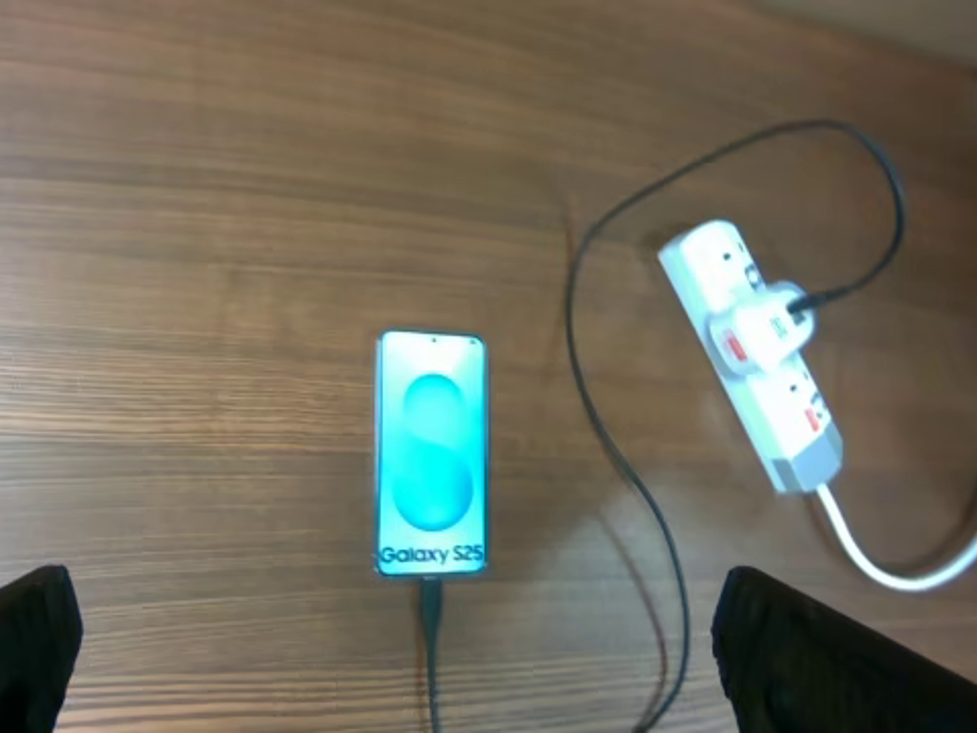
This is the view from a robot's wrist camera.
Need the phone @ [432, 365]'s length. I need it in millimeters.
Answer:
~145 millimeters.
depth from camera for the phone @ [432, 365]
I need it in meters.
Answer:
~0.409 meters.
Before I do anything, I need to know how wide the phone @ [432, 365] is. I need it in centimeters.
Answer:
~7.0 centimeters.
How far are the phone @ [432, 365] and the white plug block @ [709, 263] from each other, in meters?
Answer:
~0.222 meters.
